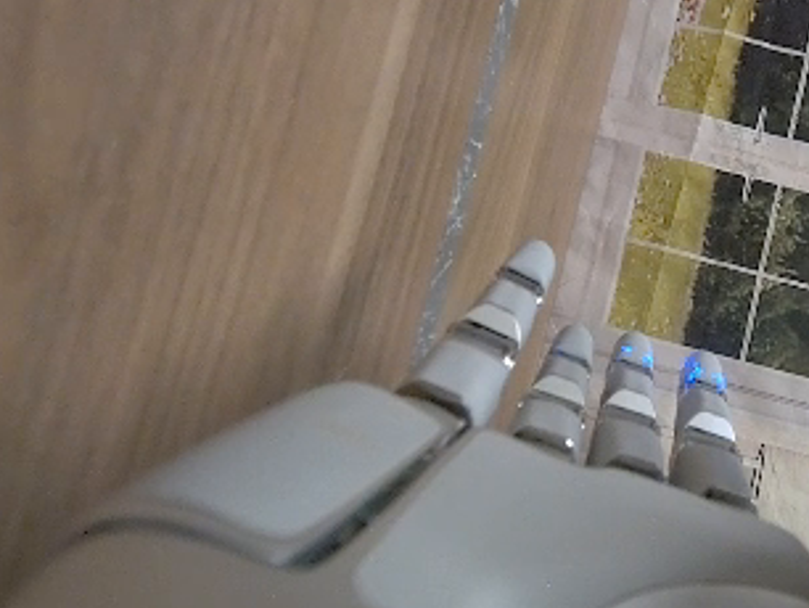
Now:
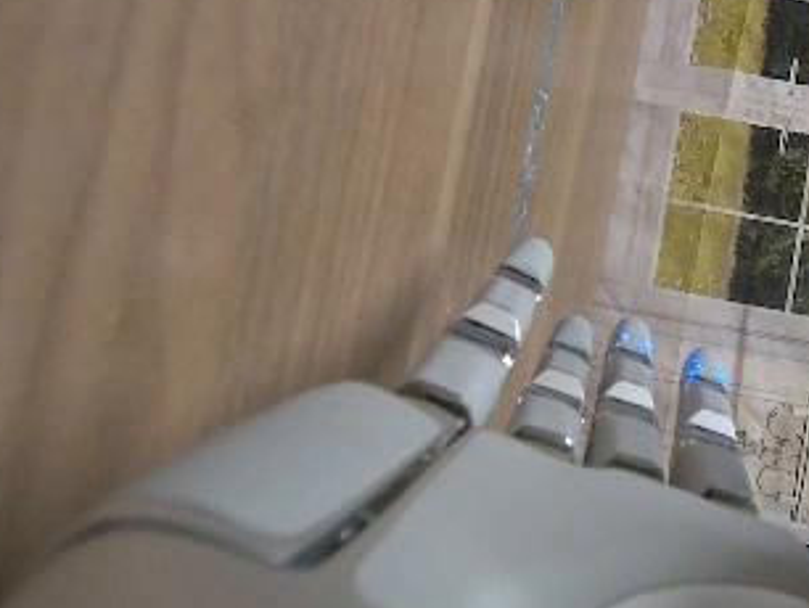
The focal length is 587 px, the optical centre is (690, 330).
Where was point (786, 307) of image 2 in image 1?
[741, 356]
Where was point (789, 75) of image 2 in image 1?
[756, 123]
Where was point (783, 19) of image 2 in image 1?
[754, 67]
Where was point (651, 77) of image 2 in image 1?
[618, 114]
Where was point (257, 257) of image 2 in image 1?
[46, 356]
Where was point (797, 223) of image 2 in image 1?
[756, 271]
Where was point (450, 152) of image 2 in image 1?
[346, 211]
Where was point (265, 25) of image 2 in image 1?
[63, 104]
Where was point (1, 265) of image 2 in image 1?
out of view
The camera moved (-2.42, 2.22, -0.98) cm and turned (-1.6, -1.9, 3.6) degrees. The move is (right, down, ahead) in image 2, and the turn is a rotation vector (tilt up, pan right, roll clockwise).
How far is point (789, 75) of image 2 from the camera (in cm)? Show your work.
Same point in image 1: (756, 123)
Lens distortion: small, but non-square pixels can throw off triangulation
Estimated depth ≈ 54.0 cm
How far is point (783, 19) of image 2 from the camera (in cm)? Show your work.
Same point in image 1: (754, 67)
Lens distortion: small, but non-square pixels can throw off triangulation
Estimated depth ≈ 54.0 cm
